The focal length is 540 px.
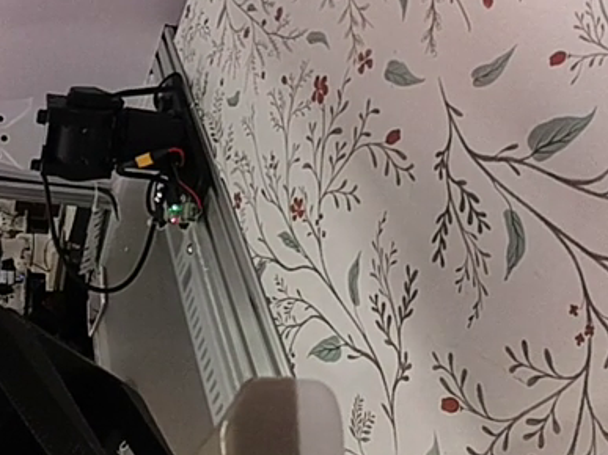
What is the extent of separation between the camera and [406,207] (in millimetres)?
257

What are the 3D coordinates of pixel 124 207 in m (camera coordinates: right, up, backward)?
(-0.258, 0.028, -0.747)

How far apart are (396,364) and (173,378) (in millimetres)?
328

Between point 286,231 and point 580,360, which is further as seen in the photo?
point 286,231

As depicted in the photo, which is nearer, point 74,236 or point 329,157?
point 329,157

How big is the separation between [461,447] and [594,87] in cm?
15.3

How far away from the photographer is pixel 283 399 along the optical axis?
0.219 feet

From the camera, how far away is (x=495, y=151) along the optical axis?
0.695 feet

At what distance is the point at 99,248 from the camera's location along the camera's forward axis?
34.85 inches

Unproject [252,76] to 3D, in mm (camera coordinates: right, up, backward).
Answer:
(-40, 121, -417)

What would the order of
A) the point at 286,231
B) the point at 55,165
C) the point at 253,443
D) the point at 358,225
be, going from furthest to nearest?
the point at 55,165 → the point at 286,231 → the point at 358,225 → the point at 253,443

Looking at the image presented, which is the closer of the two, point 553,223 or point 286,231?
point 553,223

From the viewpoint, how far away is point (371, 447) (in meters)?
0.259

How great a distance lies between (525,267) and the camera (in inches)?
7.66

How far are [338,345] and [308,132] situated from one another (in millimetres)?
134

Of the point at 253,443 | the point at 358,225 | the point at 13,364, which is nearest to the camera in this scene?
the point at 253,443

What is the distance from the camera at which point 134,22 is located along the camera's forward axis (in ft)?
2.127

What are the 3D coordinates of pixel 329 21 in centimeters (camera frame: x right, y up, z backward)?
(1.8, 13.2, -32.8)

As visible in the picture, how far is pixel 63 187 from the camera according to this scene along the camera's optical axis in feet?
2.562

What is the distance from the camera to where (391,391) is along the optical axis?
252mm

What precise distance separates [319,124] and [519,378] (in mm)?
197

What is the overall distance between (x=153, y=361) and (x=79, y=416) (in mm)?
489

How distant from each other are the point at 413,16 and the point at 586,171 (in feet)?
0.424
